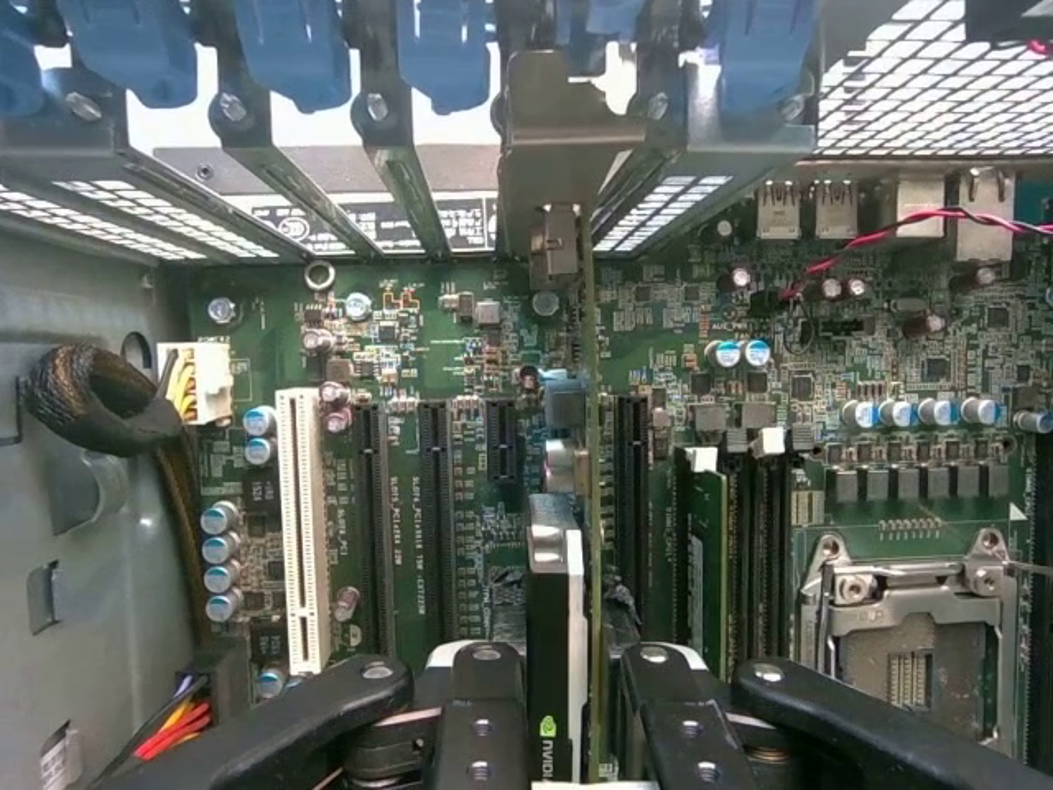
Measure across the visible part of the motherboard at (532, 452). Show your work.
Actual size ≈ 27.3 cm
Opposite edges: (203, 427), (1031, 491)
Size in the image = √((1031 − 203)² + (491 − 427)²) = 830 px
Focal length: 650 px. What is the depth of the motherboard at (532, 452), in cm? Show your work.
Distance = focal length × actual size ÷ size in the image = 650 × 27.3 ÷ 830 = 21.4 cm
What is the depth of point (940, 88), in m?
0.124
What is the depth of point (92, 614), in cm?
16.0
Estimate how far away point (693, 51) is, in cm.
9.3
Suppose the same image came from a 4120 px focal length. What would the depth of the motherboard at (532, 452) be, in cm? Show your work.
Distance = focal length × actual size ÷ size in the image = 4120 × 27.3 ÷ 830 = 135.5 cm
